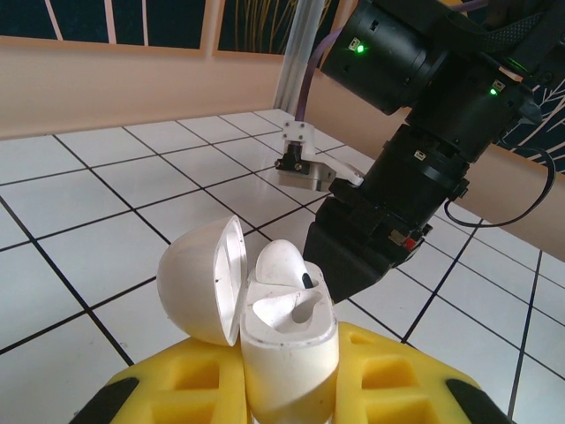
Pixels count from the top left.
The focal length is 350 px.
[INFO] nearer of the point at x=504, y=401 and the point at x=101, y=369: The point at x=101, y=369
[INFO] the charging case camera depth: 6 cm
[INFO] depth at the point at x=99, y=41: 50 cm
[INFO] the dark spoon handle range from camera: Dark spoon handle not visible
